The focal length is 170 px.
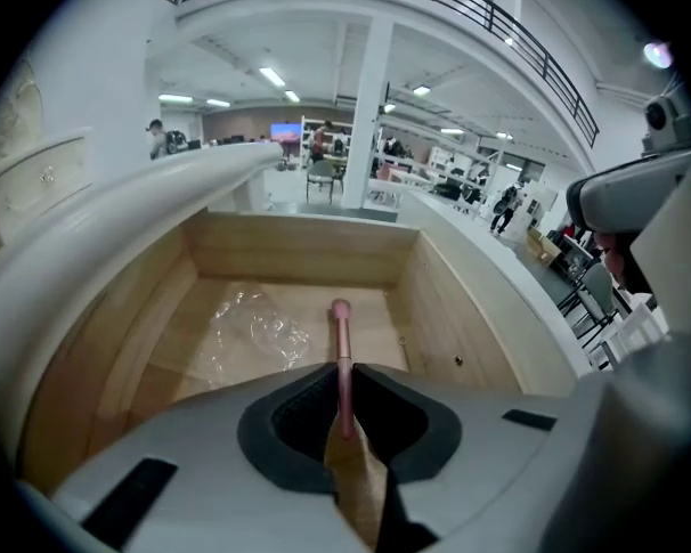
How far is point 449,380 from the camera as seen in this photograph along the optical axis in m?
0.101

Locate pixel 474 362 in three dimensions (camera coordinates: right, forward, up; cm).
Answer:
(8.0, 8.6, -5.3)

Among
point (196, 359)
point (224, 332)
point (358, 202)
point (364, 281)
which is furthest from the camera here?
point (358, 202)

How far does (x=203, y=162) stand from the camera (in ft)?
0.222

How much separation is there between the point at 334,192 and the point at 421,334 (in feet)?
11.443

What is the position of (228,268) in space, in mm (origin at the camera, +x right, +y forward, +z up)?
(-137, 179, 10)

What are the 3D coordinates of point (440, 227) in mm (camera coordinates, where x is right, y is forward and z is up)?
(85, 140, 44)

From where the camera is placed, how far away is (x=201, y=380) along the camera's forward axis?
9.9cm

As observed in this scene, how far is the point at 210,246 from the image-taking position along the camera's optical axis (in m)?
0.159

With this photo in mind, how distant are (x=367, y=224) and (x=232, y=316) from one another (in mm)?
161

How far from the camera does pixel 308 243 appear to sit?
6.72 inches

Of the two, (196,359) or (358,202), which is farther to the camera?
(358,202)

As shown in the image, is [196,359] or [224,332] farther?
[224,332]

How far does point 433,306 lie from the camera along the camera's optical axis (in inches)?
5.30

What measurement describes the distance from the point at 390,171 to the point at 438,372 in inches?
147.88

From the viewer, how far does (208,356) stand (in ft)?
0.376

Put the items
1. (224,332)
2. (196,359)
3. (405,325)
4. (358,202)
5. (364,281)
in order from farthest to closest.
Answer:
(358,202)
(364,281)
(405,325)
(224,332)
(196,359)

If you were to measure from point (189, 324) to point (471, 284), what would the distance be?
0.241 meters

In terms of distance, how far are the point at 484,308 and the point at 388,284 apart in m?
0.121

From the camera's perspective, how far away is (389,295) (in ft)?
0.646

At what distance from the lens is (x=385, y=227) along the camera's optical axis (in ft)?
0.543

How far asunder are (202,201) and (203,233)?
102 millimetres

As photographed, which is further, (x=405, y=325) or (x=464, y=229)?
(x=405, y=325)
